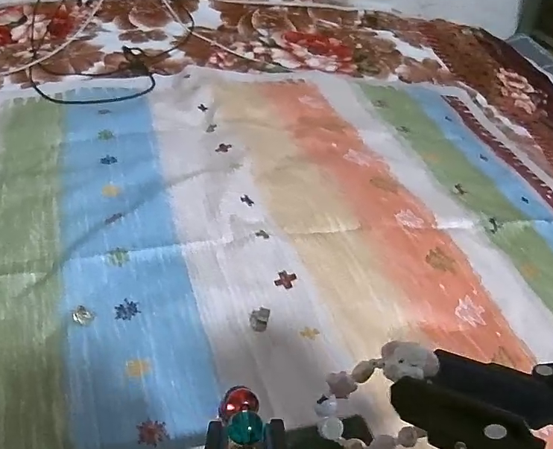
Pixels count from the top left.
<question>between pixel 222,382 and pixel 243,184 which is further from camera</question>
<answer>pixel 243,184</answer>
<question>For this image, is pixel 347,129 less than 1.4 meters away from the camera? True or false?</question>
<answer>True</answer>
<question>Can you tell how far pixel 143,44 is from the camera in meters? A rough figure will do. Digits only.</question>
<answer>0.80</answer>
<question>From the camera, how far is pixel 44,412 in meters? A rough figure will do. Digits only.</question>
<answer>0.28</answer>
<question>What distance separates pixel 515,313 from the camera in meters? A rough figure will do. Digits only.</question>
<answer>0.46</answer>
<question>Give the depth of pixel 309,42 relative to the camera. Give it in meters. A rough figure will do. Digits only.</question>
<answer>0.91</answer>
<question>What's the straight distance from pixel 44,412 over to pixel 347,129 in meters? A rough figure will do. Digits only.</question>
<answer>0.57</answer>
